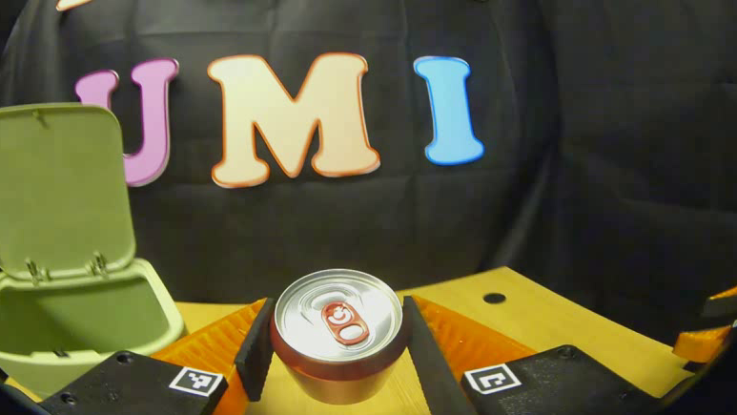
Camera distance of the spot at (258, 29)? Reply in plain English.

About 20.3 inches.

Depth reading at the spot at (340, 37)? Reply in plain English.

I'd say 22.4 inches.

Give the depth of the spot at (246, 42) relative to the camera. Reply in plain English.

About 20.2 inches from the camera.

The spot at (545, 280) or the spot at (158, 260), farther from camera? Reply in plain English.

The spot at (545, 280) is deeper.

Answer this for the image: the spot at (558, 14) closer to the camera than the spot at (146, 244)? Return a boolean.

false

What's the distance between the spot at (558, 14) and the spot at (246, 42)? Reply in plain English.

~37.3 inches

